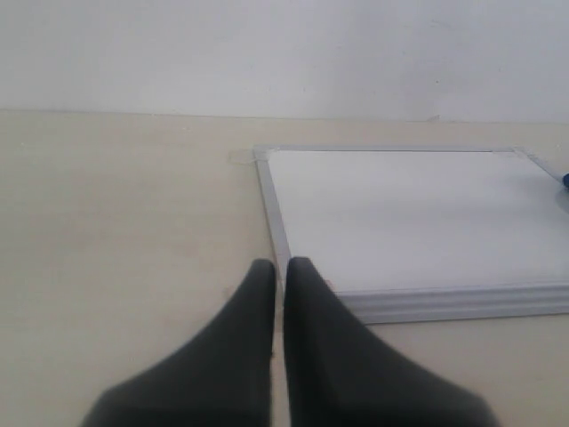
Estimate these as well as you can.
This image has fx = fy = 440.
1. Kindly provide the distance between point 18,266 and point 30,68. [cm]
Approx. 35.8 centimetres
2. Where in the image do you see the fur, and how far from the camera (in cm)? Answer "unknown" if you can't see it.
unknown
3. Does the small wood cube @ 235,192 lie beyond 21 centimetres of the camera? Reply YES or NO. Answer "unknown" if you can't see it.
unknown
